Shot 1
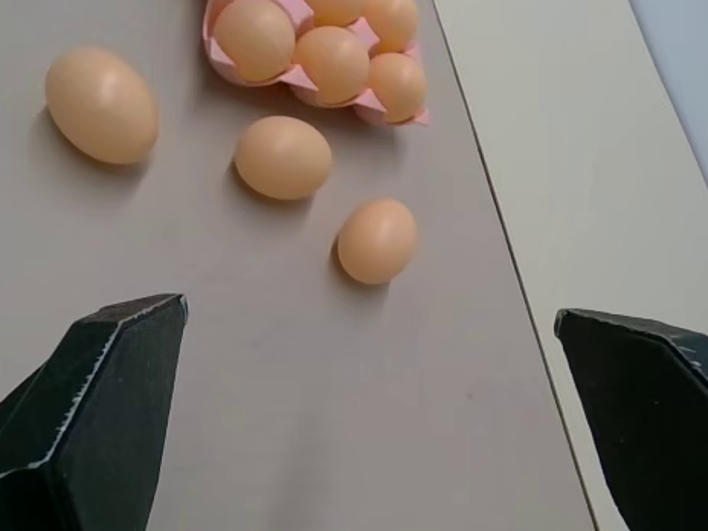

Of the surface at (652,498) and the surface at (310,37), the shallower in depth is the surface at (652,498).
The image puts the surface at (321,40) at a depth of 31.6 centimeters.
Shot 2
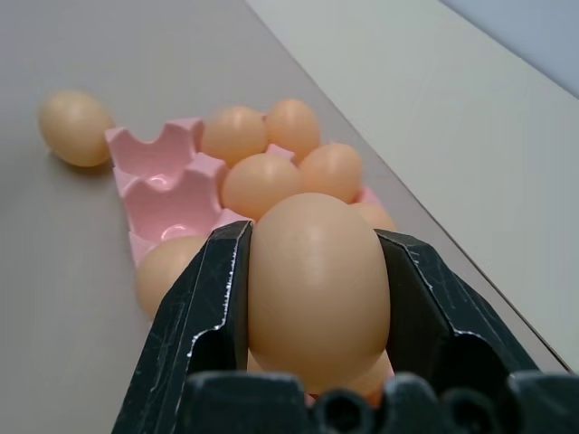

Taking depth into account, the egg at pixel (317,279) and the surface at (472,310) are 3.0 centimeters apart.
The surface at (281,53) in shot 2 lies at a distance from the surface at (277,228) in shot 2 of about 33.3 centimeters.
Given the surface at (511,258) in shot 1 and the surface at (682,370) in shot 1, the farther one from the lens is the surface at (511,258) in shot 1.
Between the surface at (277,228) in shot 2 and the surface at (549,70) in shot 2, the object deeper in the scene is the surface at (549,70) in shot 2.
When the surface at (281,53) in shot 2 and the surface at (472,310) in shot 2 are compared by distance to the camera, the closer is the surface at (472,310) in shot 2.
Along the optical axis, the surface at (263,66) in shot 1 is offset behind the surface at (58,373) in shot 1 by 22.4 centimeters.
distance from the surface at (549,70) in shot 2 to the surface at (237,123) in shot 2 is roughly 52.8 centimeters
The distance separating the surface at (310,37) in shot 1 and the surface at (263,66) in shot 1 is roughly 4.3 centimeters.
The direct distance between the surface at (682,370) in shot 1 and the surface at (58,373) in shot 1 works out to 7.1 centimeters.
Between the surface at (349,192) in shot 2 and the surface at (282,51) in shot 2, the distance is 23.1 centimeters.
